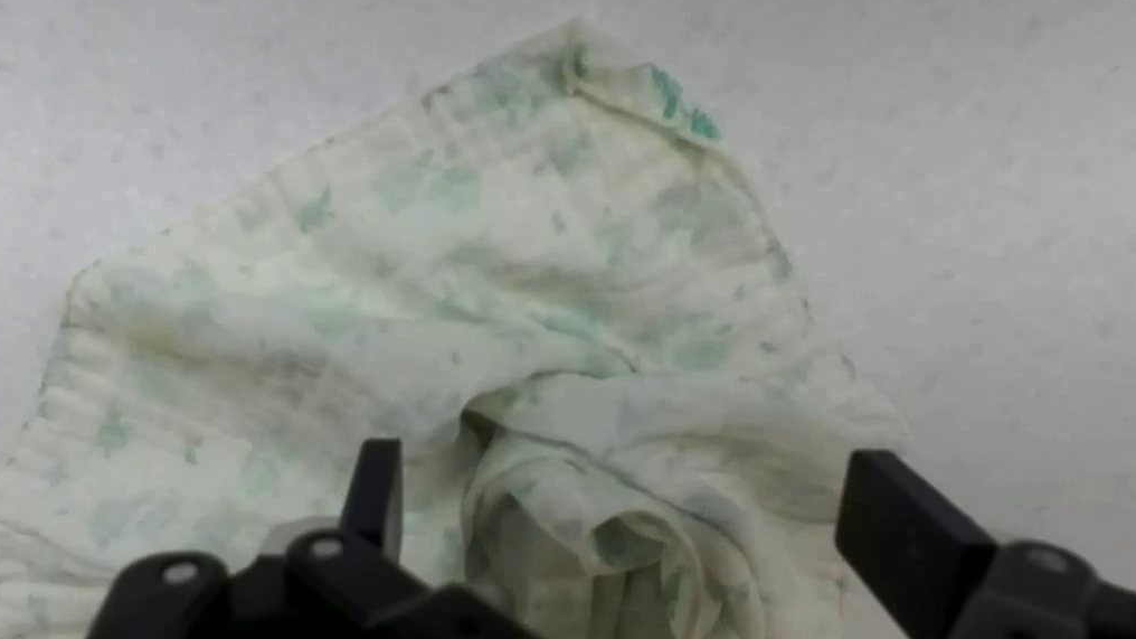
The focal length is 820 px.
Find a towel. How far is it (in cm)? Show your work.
Pixel: (378, 268)
Edge pixels: (38, 392), (816, 326)
Apparent size = √((816 - 38)² + (392 - 326)²) = 781 px
Real size ≈ 20.2 cm
Depth = focal length × real size / apparent size = 820 × 20.2 / 781 = 21.2 cm
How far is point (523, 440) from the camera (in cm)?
19.0
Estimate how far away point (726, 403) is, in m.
0.19
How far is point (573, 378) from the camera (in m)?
0.19
